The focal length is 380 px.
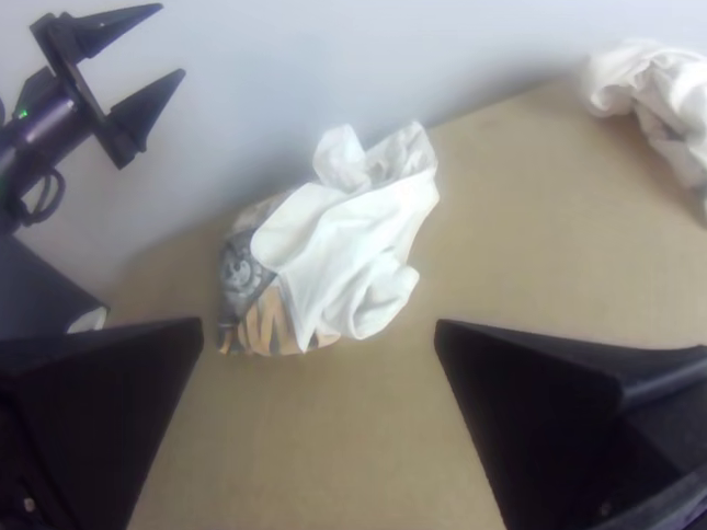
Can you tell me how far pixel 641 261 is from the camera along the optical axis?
24.4 centimetres

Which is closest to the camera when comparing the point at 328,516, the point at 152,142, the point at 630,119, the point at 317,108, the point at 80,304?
the point at 328,516

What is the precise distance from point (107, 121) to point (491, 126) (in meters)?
0.43

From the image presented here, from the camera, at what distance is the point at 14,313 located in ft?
3.82

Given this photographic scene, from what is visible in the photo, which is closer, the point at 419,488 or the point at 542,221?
the point at 419,488

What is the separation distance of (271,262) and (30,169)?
0.910 feet

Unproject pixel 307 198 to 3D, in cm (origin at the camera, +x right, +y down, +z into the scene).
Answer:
(-5.3, -7.6, 42.6)

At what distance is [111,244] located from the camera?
3.593ft

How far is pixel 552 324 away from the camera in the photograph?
268 millimetres

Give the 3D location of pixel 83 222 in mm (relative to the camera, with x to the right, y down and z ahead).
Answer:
(-898, -124, 1021)

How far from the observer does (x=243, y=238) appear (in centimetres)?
44.0

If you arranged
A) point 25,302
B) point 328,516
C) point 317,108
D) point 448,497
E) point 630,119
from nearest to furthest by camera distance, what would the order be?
point 448,497 < point 328,516 < point 630,119 < point 317,108 < point 25,302

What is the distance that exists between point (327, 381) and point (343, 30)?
498mm

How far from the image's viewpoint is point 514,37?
1.544 feet

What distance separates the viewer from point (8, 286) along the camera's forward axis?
115.8 cm

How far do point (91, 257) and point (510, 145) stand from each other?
144.9 cm

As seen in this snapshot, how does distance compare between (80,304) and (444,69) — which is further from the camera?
(80,304)

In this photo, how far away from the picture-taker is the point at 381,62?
543 millimetres

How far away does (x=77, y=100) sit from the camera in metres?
0.20

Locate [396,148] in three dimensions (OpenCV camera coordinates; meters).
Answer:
(0.057, -0.151, 0.473)

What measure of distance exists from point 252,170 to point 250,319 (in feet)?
1.50

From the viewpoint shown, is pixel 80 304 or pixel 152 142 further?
pixel 80 304

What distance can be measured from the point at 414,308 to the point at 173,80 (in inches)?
12.07
